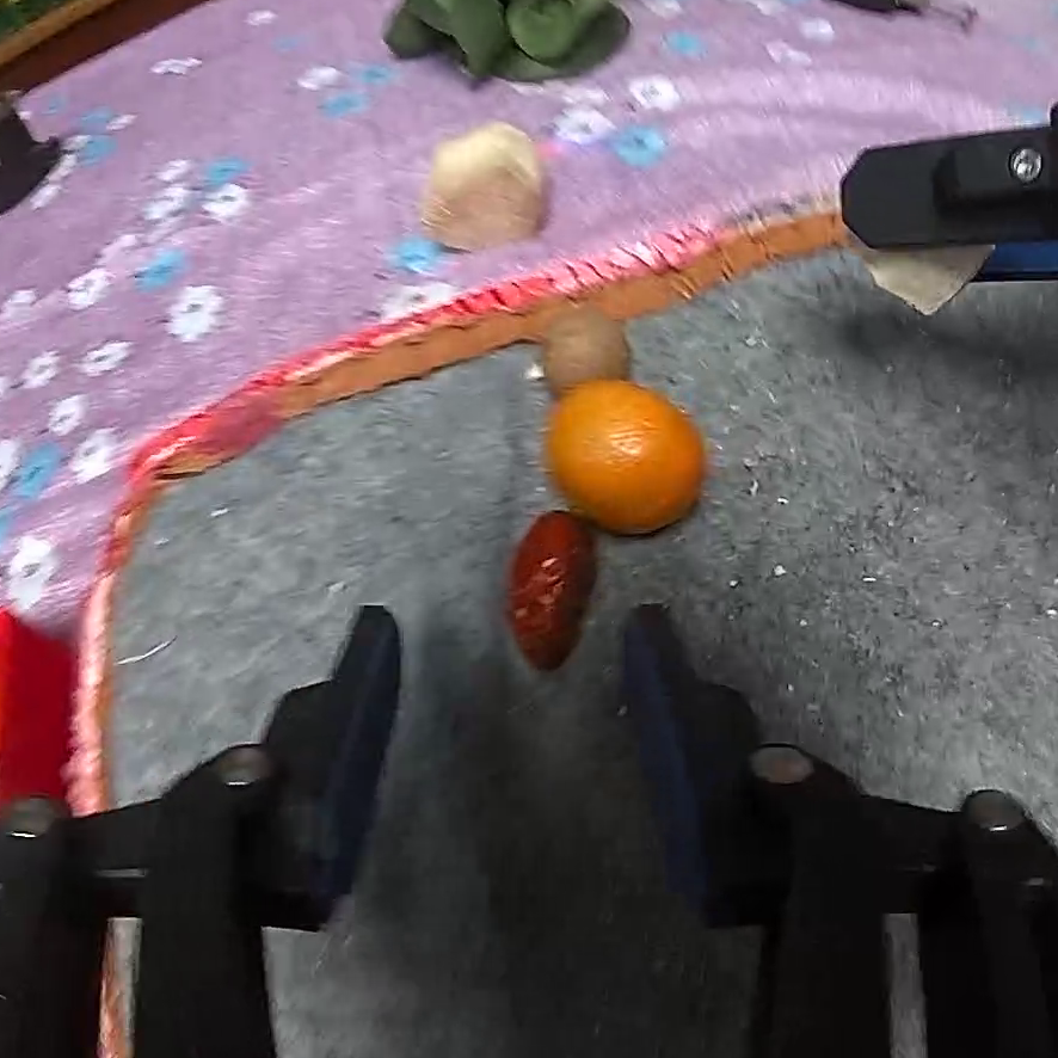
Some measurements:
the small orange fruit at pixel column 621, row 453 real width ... 3.3 cm
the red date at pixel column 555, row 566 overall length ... 3.1 cm
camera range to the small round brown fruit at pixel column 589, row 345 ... 16.7 cm
